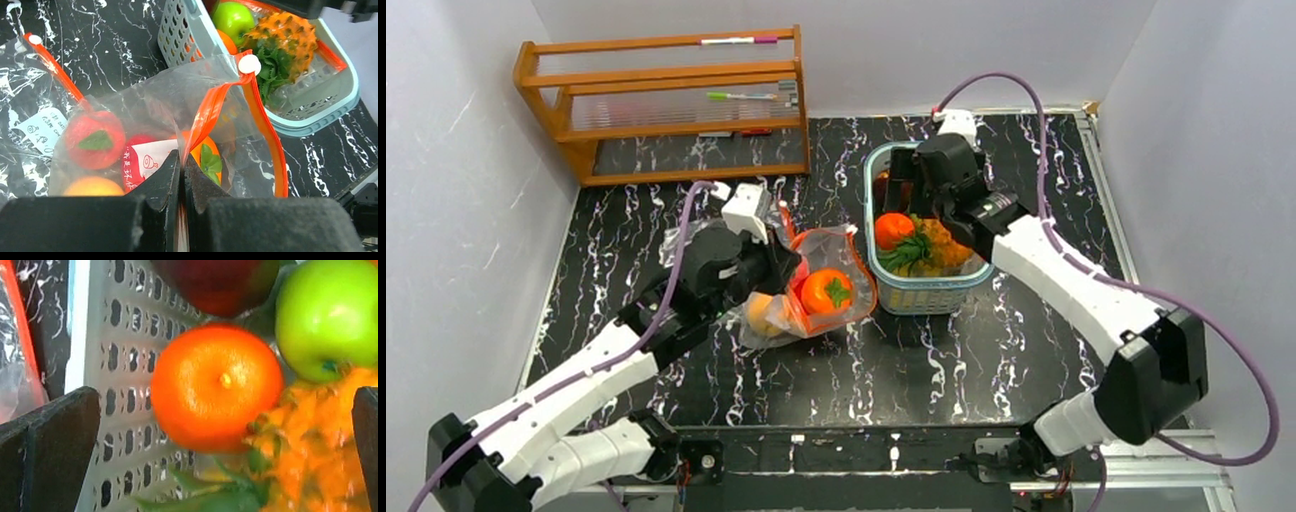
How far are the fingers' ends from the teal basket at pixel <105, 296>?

Straight-line range from the fingertips to the teal basket at pixel <105, 296>: 3.9in.

